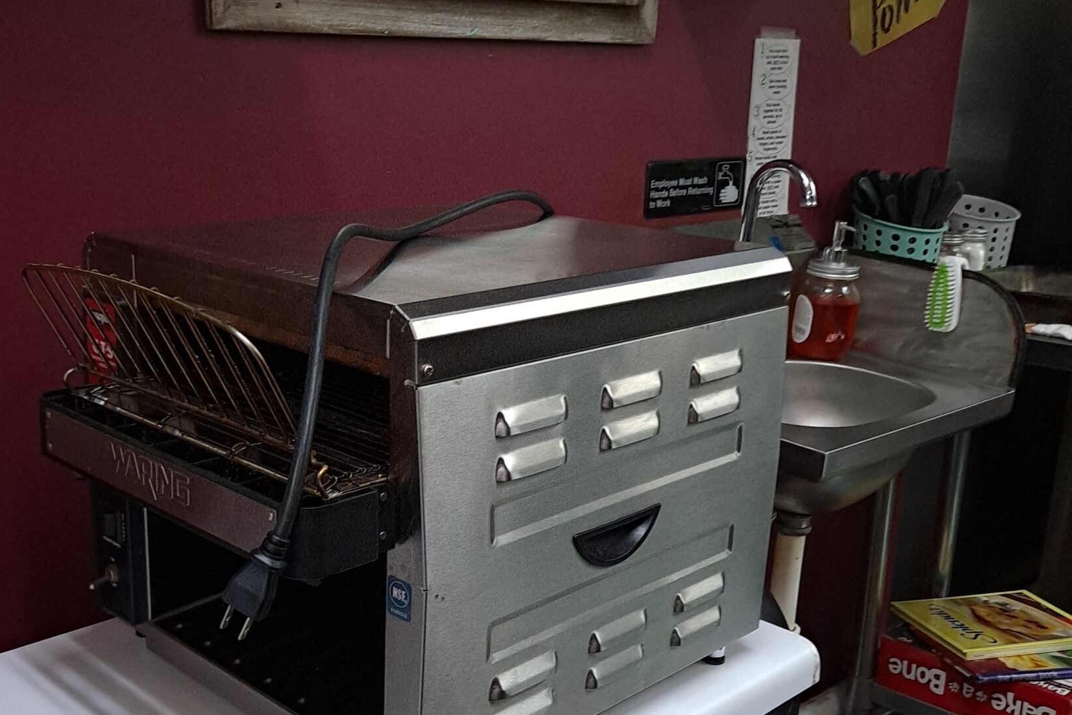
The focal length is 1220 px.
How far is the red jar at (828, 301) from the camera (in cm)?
183.3
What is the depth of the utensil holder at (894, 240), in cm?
189.6
